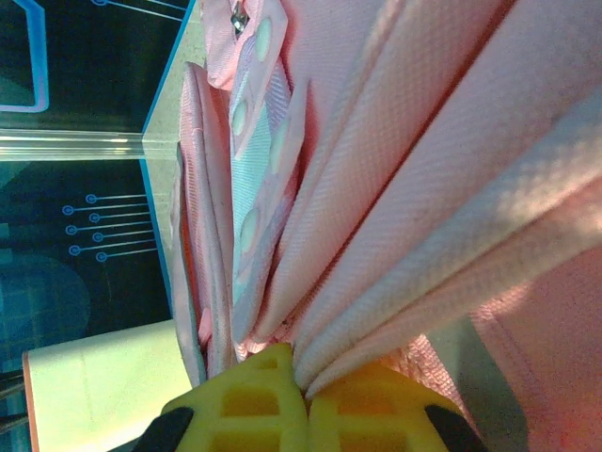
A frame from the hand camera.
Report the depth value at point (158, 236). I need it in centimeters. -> I'd estimate 69.3 centimeters.
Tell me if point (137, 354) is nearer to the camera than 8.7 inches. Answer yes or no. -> no
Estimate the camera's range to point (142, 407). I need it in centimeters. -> 42.3 centimeters, roughly.
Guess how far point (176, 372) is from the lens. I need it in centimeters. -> It's roughly 45.5 centimeters from the lens.
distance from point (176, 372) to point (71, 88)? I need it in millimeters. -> Roughly 449 millimeters.
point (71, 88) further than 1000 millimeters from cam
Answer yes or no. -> no
